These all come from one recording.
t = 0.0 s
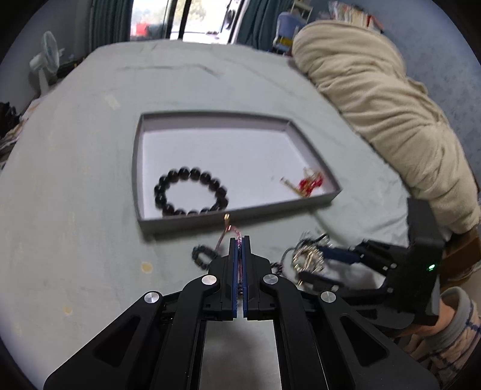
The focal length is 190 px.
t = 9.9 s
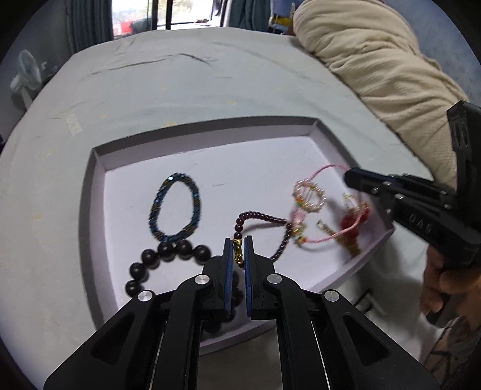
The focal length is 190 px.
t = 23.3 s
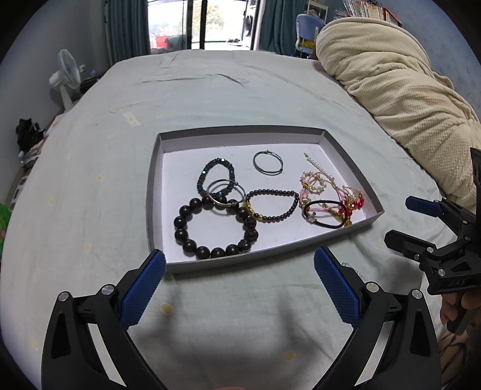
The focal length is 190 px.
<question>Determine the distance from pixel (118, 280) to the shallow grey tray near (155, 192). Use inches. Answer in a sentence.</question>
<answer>I'd say 4.2 in.</answer>
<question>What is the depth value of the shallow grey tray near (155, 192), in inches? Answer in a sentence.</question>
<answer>That's 7.5 in.</answer>
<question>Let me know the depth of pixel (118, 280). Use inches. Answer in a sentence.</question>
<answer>The depth is 5.8 in.</answer>
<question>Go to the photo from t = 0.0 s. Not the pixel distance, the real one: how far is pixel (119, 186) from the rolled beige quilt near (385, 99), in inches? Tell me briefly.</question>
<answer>Just about 31.5 in.</answer>
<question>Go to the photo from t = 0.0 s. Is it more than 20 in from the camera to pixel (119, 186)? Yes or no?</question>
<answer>no</answer>
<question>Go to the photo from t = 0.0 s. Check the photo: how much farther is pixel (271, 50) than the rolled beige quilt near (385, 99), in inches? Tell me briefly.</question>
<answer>Around 47.0 in, I think.</answer>
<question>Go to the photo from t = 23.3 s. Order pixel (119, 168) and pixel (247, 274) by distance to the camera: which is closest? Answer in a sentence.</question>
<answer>Pixel (247, 274) is closest.</answer>
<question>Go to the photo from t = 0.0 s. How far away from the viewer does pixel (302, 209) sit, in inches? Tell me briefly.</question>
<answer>10.4 in or so.</answer>
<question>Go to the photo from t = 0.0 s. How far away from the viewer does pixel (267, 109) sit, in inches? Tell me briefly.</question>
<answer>Maybe 16.1 in.</answer>
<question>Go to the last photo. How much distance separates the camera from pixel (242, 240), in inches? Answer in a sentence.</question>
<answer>It's about 7.2 in away.</answer>
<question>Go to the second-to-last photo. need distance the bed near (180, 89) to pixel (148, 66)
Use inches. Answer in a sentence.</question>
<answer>I'd say 6.8 in.</answer>
